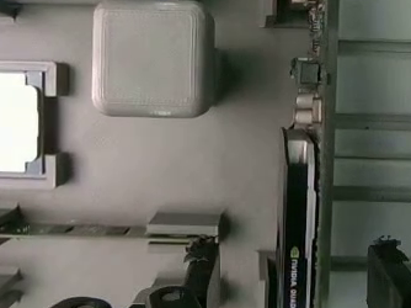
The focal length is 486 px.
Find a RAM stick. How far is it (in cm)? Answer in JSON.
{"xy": [36, 231], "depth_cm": 24.1}
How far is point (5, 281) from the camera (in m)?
0.25
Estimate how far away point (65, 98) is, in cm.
25.8
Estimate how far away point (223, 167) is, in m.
0.26
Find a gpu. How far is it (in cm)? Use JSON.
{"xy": [300, 231], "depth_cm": 18.9}
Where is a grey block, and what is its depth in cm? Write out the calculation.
Position in the image: (152, 57)
Opposite edges: (93, 56), (214, 59)
Apparent span = √((214 − 93)² + (59 − 56)²) = 121 px
Physical span ≈ 2.9 cm
Distance = focal length × physical span ÷ apparent span = 486 × 2.9 ÷ 121 = 11.6 cm
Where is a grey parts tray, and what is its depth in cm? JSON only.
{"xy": [230, 144], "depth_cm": 26.0}
